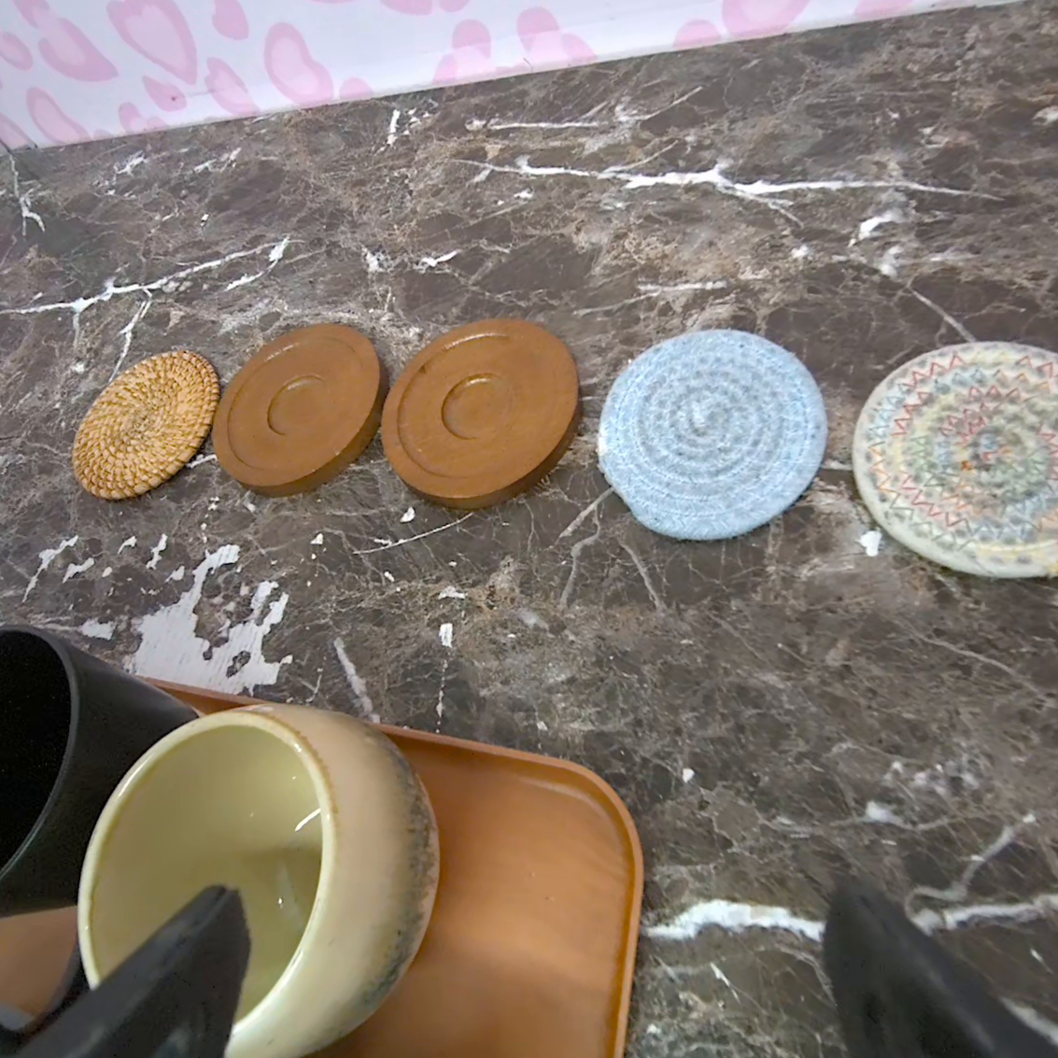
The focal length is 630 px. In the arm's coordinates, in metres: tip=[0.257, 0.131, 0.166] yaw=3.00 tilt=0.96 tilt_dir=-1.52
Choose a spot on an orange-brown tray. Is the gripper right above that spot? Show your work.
Orange-brown tray: pixel (495, 1033)
Spot straight below the gripper: (633, 907)
Error right in the image ~ -0.053 m
Error up in the image ~ -0.037 m
Image right, in the arm's axes = (cos(yaw), sin(yaw)) = (cos(3.00), sin(3.00)) = (-0.990, 0.141)
Image up, in the arm's axes = (-sin(yaw), cos(yaw)) = (-0.141, -0.990)
Move = error right * image right + error up * image up = -0.053 * (-0.990, 0.141) + (-0.037) * (-0.141, -0.990) = (0.058, 0.029) m
Target = tip + move = (0.257, 0.131) + (0.058, 0.029) = (0.315, 0.160) m
Distance to move = sqrt(0.058**2 + 0.029**2) = 0.065 m
Lined up (within 0.02 m)? 0.065 >= 0.02, so no
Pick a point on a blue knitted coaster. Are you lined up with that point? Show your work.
Blue knitted coaster: pixel (713, 426)
Spot straight below the gripper: (633, 907)
Error right in the image ~ 0.053 m
Error up in the image ~ 0.187 m
Image right, in the arm's axes = (cos(yaw), sin(yaw)) = (cos(3.00), sin(3.00)) = (-0.990, 0.141)
Image up, in the arm's axes = (-sin(yaw), cos(yaw)) = (-0.141, -0.990)
Move = error right * image right + error up * image up = 0.053 * (-0.990, 0.141) + 0.187 * (-0.141, -0.990) = (-0.079, -0.178) m
Target = tip + move = (0.257, 0.131) + (-0.079, -0.178) = (0.178, -0.047) m
Distance to move = sqrt((-0.079)**2 + (-0.178)**2) = 0.195 m
Lined up (within 0.02 m)? 0.195 >= 0.02, so no
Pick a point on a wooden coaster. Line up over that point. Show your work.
Wooden coaster: pixel (483, 402)
Spot straight below the gripper: (633, 907)
Error right in the image ~ -0.061 m
Error up in the image ~ 0.226 m
Image right, in the arm's axes = (cos(yaw), sin(yaw)) = (cos(3.00), sin(3.00)) = (-0.990, 0.141)
Image up, in the arm's axes = (-sin(yaw), cos(yaw)) = (-0.141, -0.990)
Move = error right * image right + error up * image up = -0.061 * (-0.990, 0.141) + 0.226 * (-0.141, -0.990) = (0.029, -0.232) m
Target = tip + move = (0.257, 0.131) + (0.029, -0.232) = (0.286, -0.101) m
Distance to move = sqrt(0.029**2 + (-0.232)**2) = 0.234 m
Lined up to begin with (within 0.02 m)? 0.234 >= 0.02, so no
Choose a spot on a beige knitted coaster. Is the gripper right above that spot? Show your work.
Beige knitted coaster: pixel (147, 422)
Spot straight below the gripper: (633, 907)
Error right in the image ~ -0.289 m
Error up in the image ~ 0.261 m
Image right, in the arm's axes = (cos(yaw), sin(yaw)) = (cos(3.00), sin(3.00)) = (-0.990, 0.141)
Image up, in the arm's axes = (-sin(yaw), cos(yaw)) = (-0.141, -0.990)
Move = error right * image right + error up * image up = -0.289 * (-0.990, 0.141) + 0.261 * (-0.141, -0.990) = (0.249, -0.299) m
Target = tip + move = (0.257, 0.131) + (0.249, -0.299) = (0.506, -0.168) m
Distance to move = sqrt(0.249**2 + (-0.299)**2) = 0.389 m
Lined up (within 0.02 m)? 0.389 >= 0.02, so no
